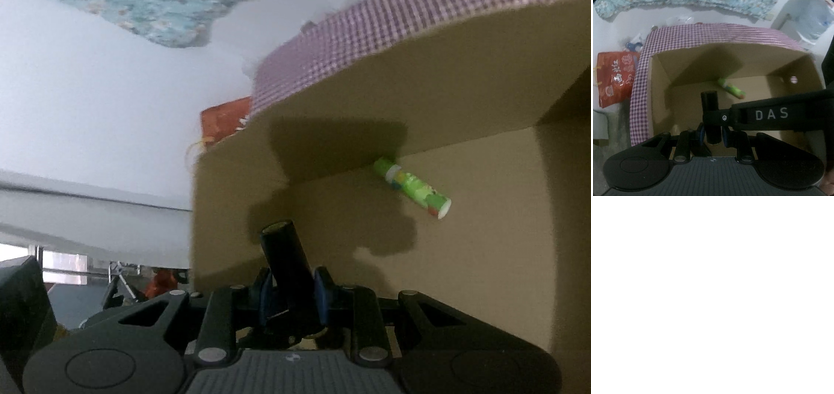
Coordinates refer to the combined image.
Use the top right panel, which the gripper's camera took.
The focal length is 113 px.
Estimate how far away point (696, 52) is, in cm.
15.2
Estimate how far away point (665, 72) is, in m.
0.18
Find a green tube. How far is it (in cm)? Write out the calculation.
Position in the image: (731, 89)
Opposite edges: (718, 79), (744, 98)
Size in pixels = sqrt((744 - 718)**2 + (98 - 79)**2) = 32 px
Actual size ~ 6.6 cm
Depth = focal length * actual size / size in pixels = 113 * 6.6 / 32 = 23.3 cm
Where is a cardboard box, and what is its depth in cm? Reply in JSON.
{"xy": [689, 70], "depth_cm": 19.1}
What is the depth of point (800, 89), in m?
0.20
